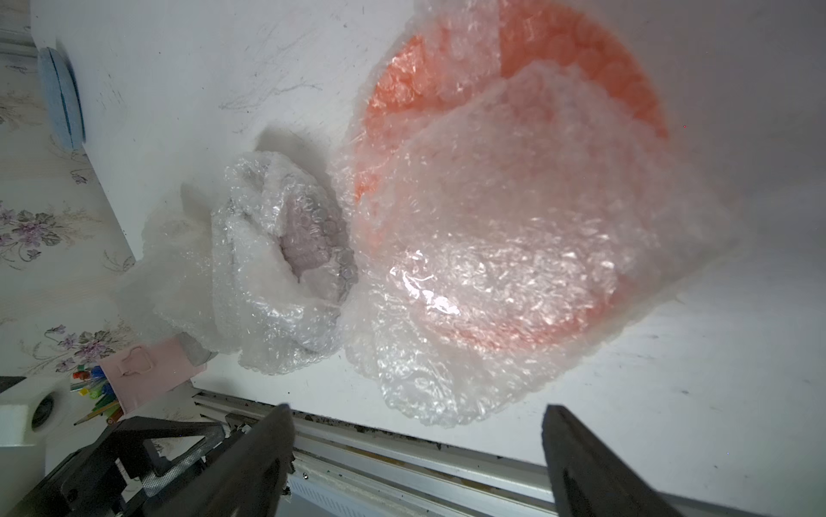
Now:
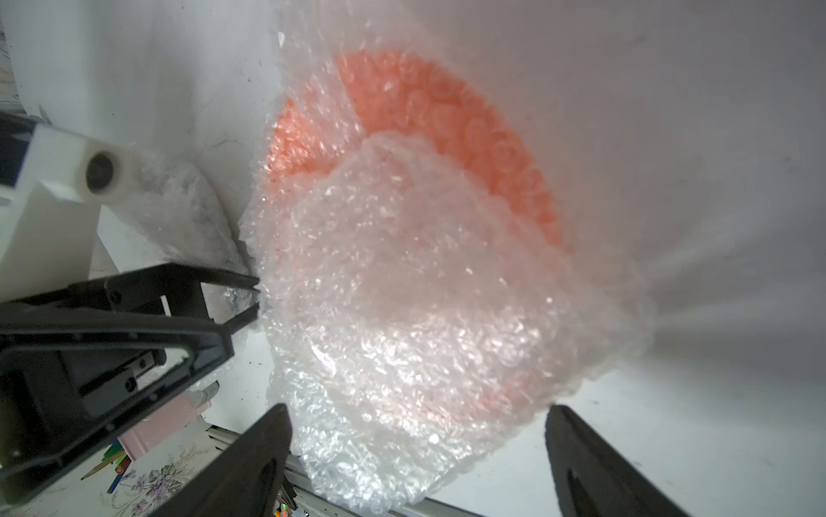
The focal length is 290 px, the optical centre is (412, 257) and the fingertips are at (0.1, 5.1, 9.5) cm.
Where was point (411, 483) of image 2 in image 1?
[481, 400]
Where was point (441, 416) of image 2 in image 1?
[523, 337]
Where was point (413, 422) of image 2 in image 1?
[490, 343]
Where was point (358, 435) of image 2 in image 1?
[437, 354]
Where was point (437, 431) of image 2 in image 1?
[512, 353]
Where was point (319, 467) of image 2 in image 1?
[394, 383]
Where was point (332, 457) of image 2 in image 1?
[408, 374]
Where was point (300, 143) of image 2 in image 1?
[417, 81]
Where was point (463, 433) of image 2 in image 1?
[544, 352]
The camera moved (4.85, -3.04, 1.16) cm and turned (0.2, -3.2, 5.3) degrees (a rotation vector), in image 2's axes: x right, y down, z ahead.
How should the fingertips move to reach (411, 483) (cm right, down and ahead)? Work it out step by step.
In image 1: (481, 400)
Lens distortion: small
Corrected for the turn = (481, 400) rotated by (-0.2, 3.2, -5.3) degrees = (512, 396)
Shift in x = 512 - 411 = 101 px
Pixels from centre = 512 - 412 = 100 px
Depth = (focal length * move right - pixels from centre * move ahead) / shift = (290 * 4.85 - 100 * 1.16) / 101 = (1406.5 - 116) / 101 = 1290.5 / 101 = 12.8 cm
Right of the camera ~ -0.1 cm
Down from the camera ~ 9.3 cm
Offset = (right, down, depth) - fingertips = (-0.1, 9.3, 12.8) - (0.1, 5.1, 9.5) = (-0.2, 4.2, 3.3) cm
Would closing now pinch that exact spot? no
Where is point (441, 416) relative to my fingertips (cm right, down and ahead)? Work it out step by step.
In image 1: (523, 337)
Lens distortion: small
Corrected for the turn = (523, 337) rotated by (-0.2, 3.2, -5.3) degrees = (549, 328)
Shift in x = 549 - 441 = 108 px
Pixels from centre = 549 - 412 = 137 px
Depth = (focal length * move right - pixels from centre * move ahead) / shift = (290 * 4.85 - 137 * 1.16) / 108 = (1406.5 - 158.92) / 108 = 1247.58 / 108 = 11.6 cm
Right of the camera ~ 1.1 cm
Down from the camera ~ 5.9 cm
Offset = (right, down, depth) - fingertips = (1.1, 5.9, 11.6) - (0.1, 5.1, 9.5) = (1.0, 0.8, 2.1) cm
Would closing now pinch that exact spot? maybe
